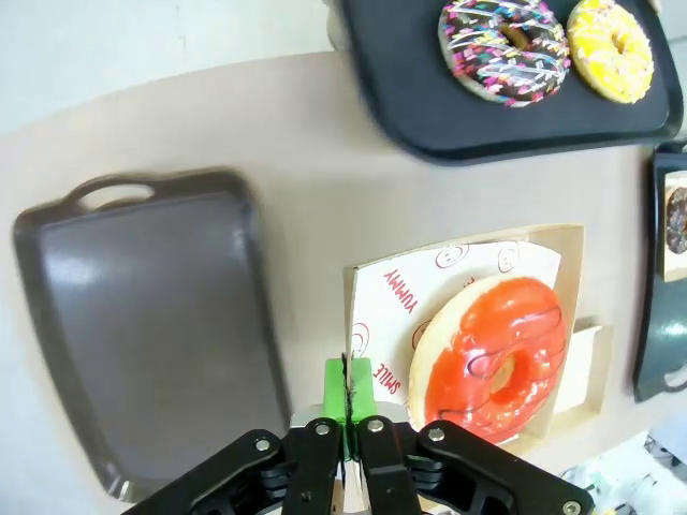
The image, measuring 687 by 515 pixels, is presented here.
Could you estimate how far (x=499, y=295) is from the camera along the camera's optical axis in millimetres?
159

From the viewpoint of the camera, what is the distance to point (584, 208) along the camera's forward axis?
39.1 centimetres

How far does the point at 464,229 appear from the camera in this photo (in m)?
0.382

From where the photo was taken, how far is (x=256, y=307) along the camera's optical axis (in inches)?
14.69

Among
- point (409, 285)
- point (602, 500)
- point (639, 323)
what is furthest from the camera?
point (602, 500)

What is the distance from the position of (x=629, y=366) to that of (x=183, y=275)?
1.988ft

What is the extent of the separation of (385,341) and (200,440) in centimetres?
34.9

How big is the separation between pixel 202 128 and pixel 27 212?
21.6 centimetres

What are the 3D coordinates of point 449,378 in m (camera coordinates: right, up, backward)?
(0.044, -0.048, -0.154)

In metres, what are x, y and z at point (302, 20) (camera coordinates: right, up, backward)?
(-0.130, 0.771, -1.070)

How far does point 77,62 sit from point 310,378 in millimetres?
1357

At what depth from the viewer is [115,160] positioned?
1.094 feet

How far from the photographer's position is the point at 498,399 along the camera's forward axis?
0.171m

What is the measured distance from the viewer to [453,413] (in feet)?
0.520

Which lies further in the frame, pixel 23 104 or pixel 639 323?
pixel 23 104

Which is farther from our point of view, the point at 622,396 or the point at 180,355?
the point at 622,396

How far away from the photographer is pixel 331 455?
92mm

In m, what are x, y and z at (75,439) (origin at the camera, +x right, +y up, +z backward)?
(-0.356, -0.235, -0.393)

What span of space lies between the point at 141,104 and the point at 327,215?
21.9cm

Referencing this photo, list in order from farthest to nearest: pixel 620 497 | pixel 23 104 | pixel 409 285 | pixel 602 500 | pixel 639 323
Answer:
pixel 23 104 → pixel 602 500 → pixel 620 497 → pixel 639 323 → pixel 409 285

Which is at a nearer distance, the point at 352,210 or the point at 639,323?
the point at 352,210

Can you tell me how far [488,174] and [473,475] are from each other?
1.125ft

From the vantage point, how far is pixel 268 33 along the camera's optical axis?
1.069 meters
